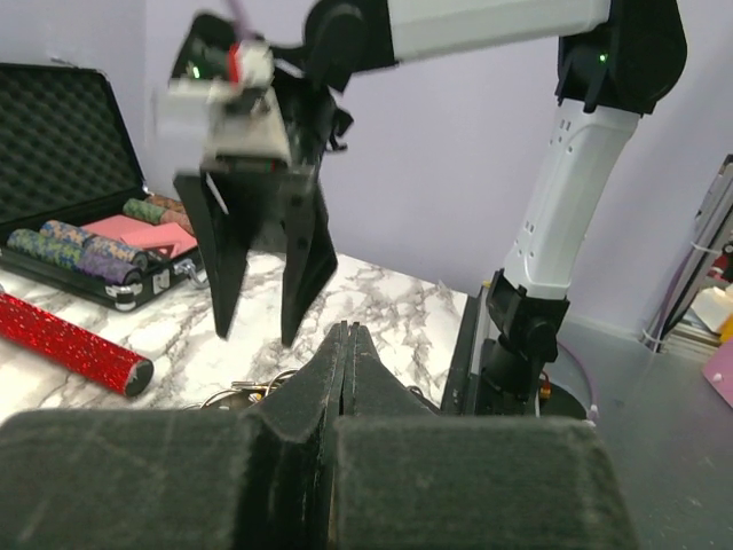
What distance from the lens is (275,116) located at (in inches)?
11.03

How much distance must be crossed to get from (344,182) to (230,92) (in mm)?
610

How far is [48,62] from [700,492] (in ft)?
3.411

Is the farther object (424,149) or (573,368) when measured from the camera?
(424,149)

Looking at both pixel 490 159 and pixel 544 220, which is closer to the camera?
pixel 544 220

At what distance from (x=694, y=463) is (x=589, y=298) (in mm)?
323

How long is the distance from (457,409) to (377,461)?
51.2 centimetres

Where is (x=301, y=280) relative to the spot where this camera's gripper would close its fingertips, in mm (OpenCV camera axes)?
(-41, -19, 168)

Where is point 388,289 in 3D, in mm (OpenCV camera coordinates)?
(32, 15, 752)

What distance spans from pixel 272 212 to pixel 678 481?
0.509 metres

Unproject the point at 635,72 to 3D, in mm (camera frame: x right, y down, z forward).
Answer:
(214, -167, 358)

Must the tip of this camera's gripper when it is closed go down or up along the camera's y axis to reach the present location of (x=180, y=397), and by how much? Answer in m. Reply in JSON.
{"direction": "down", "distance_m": 0.096}

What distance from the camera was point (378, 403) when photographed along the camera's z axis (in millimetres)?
83

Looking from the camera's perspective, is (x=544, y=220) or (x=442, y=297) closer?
(x=544, y=220)

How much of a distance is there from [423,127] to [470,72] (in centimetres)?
11.2

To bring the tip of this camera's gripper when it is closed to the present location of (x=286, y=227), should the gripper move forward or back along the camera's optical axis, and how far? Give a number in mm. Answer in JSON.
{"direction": "forward", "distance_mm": 147}

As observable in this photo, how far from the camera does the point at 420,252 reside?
85.0 centimetres

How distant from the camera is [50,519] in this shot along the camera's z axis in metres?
0.029

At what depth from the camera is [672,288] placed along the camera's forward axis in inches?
28.35

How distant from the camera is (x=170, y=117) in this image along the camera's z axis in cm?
24.1

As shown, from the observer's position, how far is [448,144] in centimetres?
76.1

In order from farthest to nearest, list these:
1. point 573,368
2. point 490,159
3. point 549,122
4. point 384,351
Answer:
1. point 490,159
2. point 549,122
3. point 573,368
4. point 384,351

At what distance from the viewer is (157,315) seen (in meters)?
0.550

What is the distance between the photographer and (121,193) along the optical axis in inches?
30.01

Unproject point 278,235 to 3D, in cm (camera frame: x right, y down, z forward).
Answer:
(-7.0, -3.4, 34.5)

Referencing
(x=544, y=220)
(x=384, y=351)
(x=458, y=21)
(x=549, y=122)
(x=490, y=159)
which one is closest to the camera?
(x=458, y=21)

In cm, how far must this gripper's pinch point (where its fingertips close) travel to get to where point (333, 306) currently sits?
51.6
